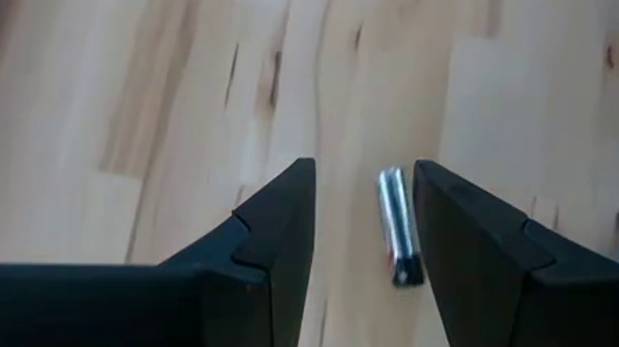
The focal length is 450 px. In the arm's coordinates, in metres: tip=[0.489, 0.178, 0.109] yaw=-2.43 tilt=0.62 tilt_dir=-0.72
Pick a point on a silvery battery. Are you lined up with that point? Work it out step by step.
Silvery battery: pixel (396, 225)
Spot straight below the gripper: (372, 207)
Offset right in the picture ≈ 0.010 m
Offset up in the picture ≈ -0.008 m
Picture right, in the arm's axes = (cos(yaw), sin(yaw)) = (cos(-2.43), sin(-2.43)) = (-0.757, -0.653)
Picture up, in the arm's axes = (-sin(yaw), cos(yaw)) = (0.653, -0.757)
Move = offset right * picture right + offset up * picture up = 0.010 * (-0.757, -0.653) + (-0.008) * (0.653, -0.757) = (-0.013, 0.000) m
Goal = tip + move = (0.489, 0.178) + (-0.013, 0.000) = (0.476, 0.178) m
Length of the move = sqrt((-0.013)^2 + 0.000^2) = 0.013 m
Lined up (within 0.02 m)? 0.013 < 0.02, so yes
